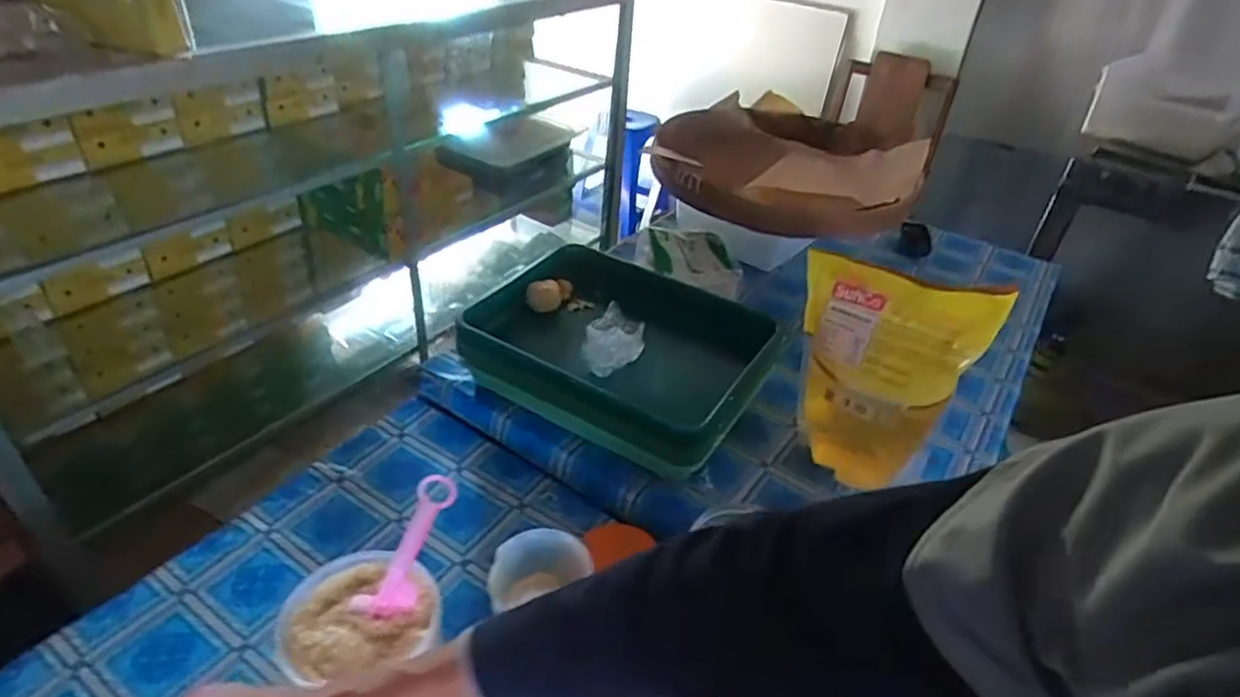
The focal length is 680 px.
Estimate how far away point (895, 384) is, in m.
0.733
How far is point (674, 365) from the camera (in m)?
0.849
